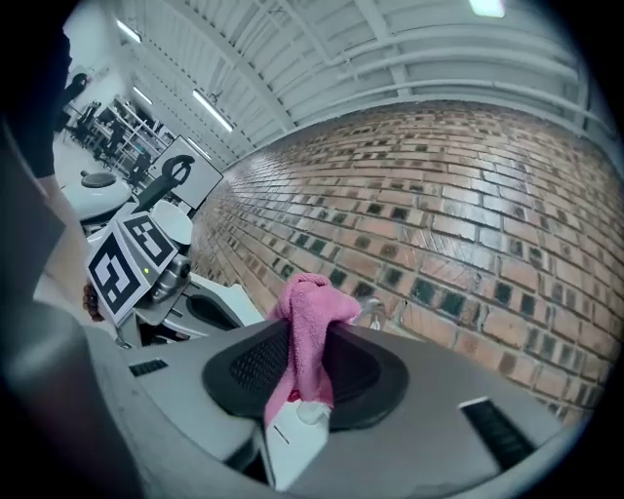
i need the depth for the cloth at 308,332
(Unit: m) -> Roughly 0.092 m.
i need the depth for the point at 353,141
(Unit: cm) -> Roughly 71.8 cm.
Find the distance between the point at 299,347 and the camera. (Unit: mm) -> Roughly 93 mm.
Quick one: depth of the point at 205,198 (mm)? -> Roughly 2572 mm.
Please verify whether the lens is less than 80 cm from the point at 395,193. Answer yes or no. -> Yes.
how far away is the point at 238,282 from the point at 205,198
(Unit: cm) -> Roughly 287.9 cm.
